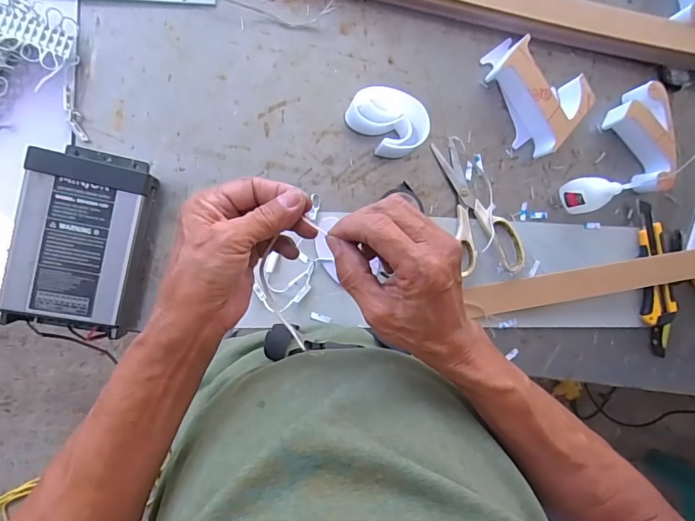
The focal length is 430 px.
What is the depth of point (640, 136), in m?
0.55
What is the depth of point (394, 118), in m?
0.48
